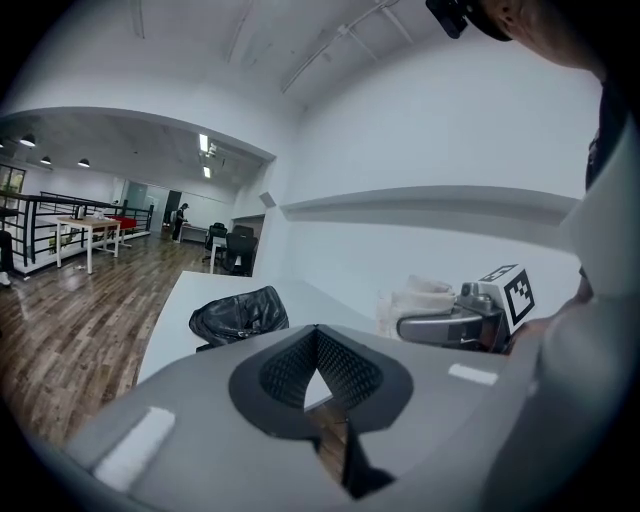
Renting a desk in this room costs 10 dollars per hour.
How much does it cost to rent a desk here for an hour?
10 dollars
Which object lies further away from the lens, the point at (245,213) or the spot at (238,315)?
point at (245,213)
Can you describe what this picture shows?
A wide-angle view over a gripper's dark textured fingers shows a white table with a crumpled black item on it, in a bright white room with a wood-look floor and tables and chairs further back.
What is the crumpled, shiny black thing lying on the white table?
It looks like a black leather-like bag or pouch, though its exact type is hard to tell.
